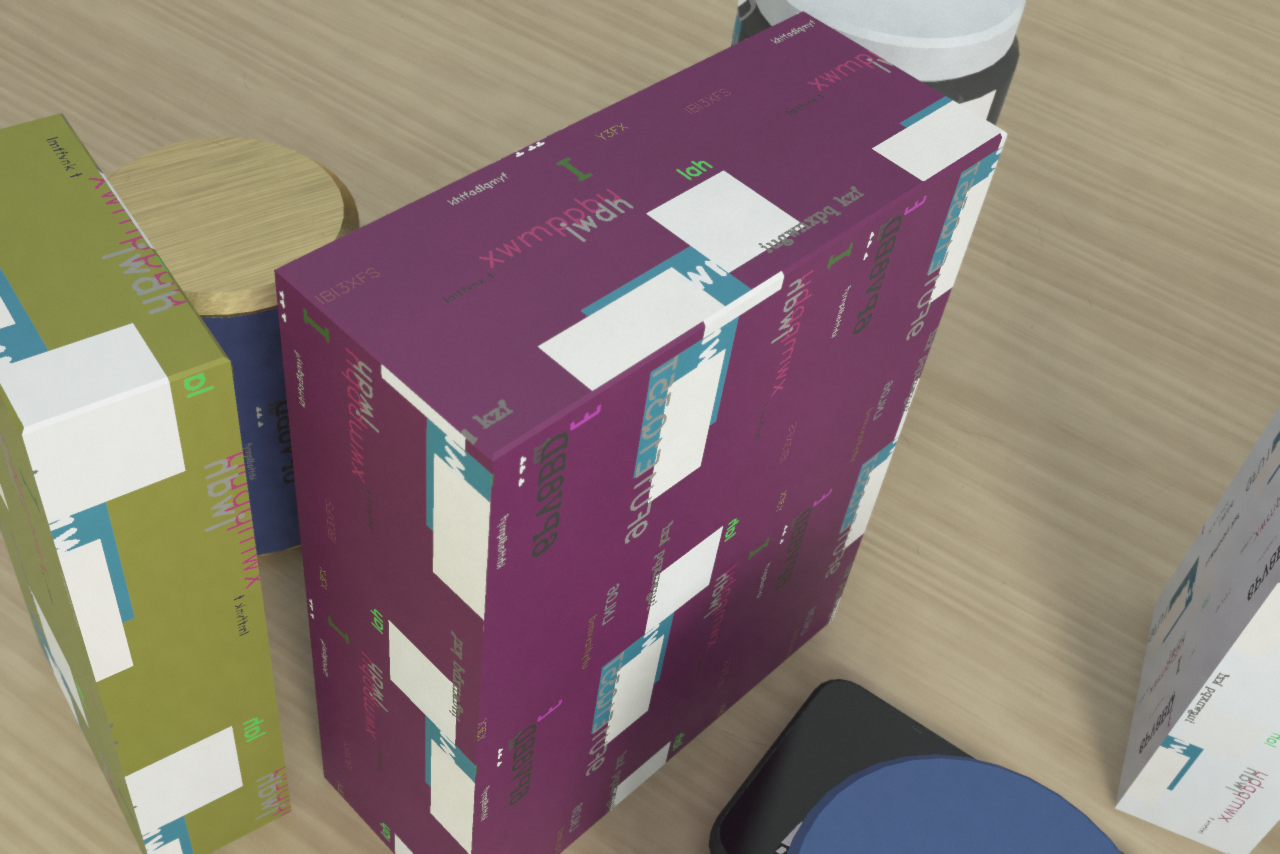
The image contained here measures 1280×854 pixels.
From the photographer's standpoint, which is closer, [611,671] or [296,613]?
[611,671]

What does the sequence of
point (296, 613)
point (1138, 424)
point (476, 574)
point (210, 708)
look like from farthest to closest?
point (1138, 424) > point (296, 613) > point (210, 708) > point (476, 574)

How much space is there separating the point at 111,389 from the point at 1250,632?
27.0cm

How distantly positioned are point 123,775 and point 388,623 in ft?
0.27

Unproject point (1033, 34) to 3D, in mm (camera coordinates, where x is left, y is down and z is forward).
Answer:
(-194, -194, 715)

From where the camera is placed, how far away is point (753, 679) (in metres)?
0.43

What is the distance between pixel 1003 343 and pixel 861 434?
0.21 m

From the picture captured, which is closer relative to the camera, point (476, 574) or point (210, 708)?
point (476, 574)

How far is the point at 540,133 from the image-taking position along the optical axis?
0.61 m

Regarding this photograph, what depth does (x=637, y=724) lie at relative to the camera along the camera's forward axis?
0.38 m

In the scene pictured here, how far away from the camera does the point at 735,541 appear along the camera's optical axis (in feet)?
1.15

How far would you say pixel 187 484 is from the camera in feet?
0.93

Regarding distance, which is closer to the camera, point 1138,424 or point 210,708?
point 210,708

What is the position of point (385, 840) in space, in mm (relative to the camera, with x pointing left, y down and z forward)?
(68, 111, 389)

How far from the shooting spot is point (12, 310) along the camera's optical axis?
0.883 feet

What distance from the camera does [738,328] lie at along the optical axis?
27.9 cm

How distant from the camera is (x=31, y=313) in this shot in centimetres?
26.9

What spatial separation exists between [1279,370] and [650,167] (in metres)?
0.36

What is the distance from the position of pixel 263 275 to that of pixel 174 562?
0.10 m

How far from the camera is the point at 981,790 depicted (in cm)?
28.3

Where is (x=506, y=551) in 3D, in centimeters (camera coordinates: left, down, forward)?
(2.4, 2.3, 26.3)

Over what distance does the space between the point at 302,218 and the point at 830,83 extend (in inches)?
6.00

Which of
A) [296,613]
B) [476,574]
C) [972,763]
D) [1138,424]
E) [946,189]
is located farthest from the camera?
[1138,424]
